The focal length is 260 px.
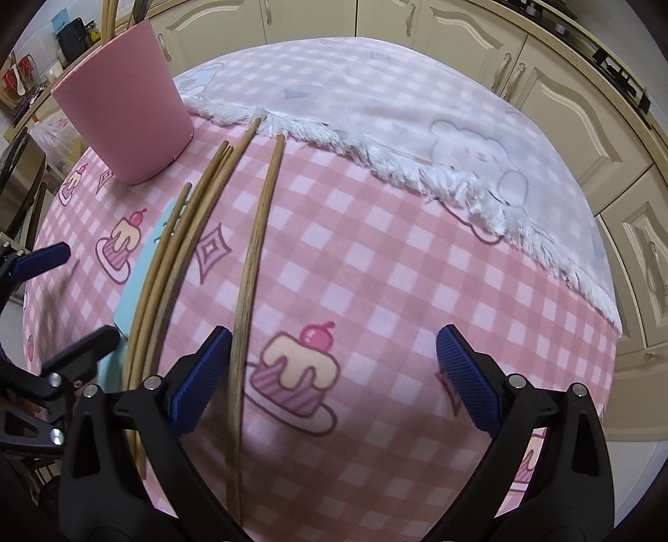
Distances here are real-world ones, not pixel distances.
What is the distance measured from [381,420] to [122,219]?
206mm

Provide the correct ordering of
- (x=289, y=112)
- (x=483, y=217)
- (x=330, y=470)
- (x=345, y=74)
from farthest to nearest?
(x=345, y=74) > (x=289, y=112) > (x=483, y=217) > (x=330, y=470)

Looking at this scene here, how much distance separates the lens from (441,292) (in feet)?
0.40

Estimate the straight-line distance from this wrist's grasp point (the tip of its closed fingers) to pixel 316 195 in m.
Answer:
0.07

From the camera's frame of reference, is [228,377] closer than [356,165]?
Yes

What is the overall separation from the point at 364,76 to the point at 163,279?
222 mm

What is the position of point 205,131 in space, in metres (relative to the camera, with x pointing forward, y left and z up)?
(0.166, 0.102, 0.098)

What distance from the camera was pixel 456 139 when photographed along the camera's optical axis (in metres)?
0.16

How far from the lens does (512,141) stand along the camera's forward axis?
0.531 feet

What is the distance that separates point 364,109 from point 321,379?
17.7cm

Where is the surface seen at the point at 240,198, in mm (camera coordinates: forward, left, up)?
(140, 56, 34)

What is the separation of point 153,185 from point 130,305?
3.47 inches

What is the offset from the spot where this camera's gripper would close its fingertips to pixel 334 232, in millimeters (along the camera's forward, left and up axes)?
(3, 2, 49)

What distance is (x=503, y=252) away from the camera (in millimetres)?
129

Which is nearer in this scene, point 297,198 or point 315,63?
point 297,198

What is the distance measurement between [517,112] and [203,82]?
32.2 centimetres

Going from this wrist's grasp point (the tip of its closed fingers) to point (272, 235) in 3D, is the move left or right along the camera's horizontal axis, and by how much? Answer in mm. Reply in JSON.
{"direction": "left", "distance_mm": 34}

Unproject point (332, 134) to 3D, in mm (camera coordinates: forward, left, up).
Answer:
(151, 2, 78)

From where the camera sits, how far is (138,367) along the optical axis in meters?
0.10

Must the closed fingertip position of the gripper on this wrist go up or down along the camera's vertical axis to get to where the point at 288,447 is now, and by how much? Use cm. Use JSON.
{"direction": "down", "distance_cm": 5.0}

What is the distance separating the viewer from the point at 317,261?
127 mm

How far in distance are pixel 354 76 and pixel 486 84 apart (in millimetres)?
612

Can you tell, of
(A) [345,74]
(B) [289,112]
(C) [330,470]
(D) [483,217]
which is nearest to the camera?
(C) [330,470]

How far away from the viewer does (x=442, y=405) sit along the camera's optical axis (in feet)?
0.33

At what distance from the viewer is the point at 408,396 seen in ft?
0.34

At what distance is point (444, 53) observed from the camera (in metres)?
0.57

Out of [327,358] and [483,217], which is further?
[483,217]
